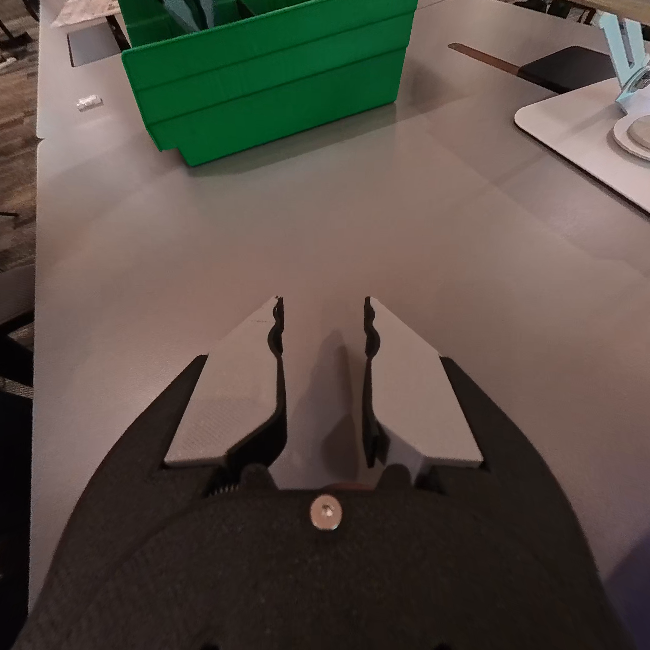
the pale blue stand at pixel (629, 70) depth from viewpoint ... 259 mm
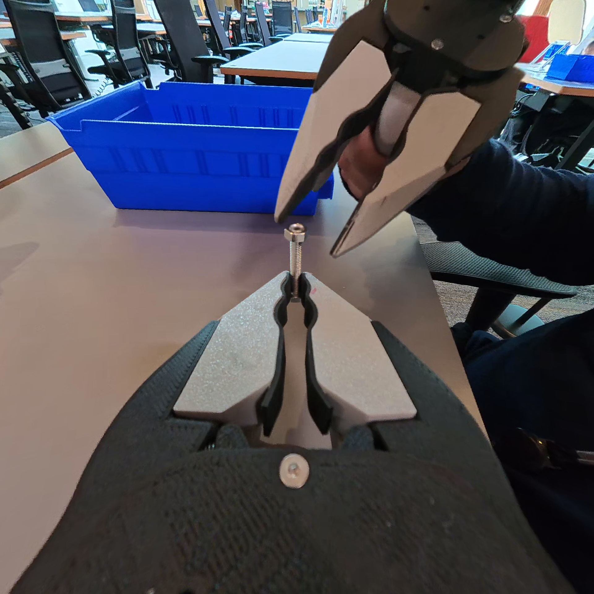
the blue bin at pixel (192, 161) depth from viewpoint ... 276 mm
